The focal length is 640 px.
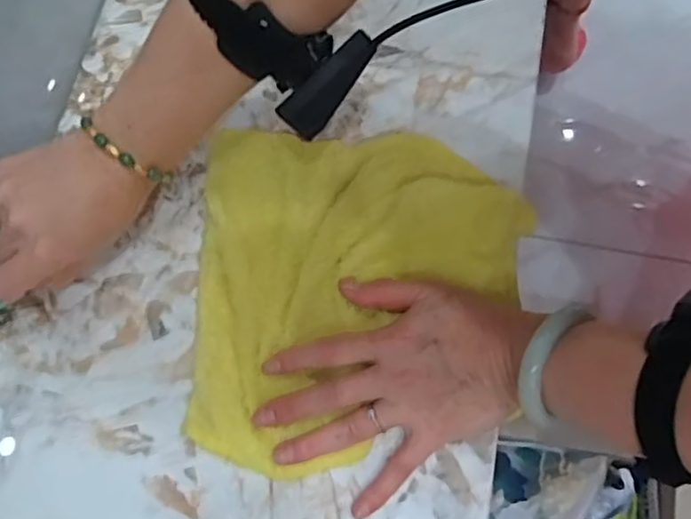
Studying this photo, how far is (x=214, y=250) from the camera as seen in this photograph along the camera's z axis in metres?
0.43

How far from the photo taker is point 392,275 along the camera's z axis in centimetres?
42.5

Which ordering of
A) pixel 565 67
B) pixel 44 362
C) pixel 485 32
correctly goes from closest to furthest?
pixel 44 362
pixel 485 32
pixel 565 67

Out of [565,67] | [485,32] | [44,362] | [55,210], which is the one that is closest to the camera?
[55,210]

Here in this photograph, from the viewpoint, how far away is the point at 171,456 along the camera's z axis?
39.4 centimetres

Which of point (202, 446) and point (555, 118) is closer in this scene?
point (202, 446)

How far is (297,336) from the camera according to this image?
1.345ft

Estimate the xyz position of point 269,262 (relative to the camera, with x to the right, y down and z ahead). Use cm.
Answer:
(-5.0, 0.2, 42.5)

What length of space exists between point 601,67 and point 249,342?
0.63 m

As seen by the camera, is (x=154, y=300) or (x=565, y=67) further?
(x=565, y=67)

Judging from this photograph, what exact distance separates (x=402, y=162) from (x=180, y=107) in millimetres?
157

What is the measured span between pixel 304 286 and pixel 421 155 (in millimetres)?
124

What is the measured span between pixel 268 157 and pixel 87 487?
0.24 metres

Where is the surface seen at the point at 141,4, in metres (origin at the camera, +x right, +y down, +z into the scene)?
(-0.159, -0.198, 0.501)

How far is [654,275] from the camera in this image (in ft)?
2.42

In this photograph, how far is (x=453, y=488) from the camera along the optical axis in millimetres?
388

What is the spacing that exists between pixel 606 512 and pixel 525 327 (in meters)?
0.20

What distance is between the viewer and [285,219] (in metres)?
0.43

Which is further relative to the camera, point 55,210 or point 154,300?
point 154,300

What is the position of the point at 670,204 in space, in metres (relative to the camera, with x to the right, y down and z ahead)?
(0.387, -0.065, 0.767)

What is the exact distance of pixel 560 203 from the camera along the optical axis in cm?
76.6

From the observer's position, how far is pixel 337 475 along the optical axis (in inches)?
15.40

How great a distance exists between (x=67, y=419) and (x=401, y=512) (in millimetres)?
213
